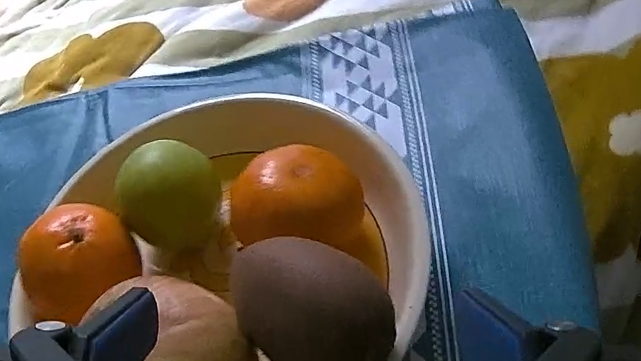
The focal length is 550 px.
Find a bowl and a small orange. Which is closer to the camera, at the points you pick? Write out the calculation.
Bowl: at (231, 129), depth ≈ 30.3 cm
Small orange: at (296, 189), depth ≈ 22.9 cm
Compare the depths: 22.9 < 30.3
Closer to the camera: small orange
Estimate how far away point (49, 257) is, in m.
0.23
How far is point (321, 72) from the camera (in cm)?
34.9
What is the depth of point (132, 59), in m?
0.76
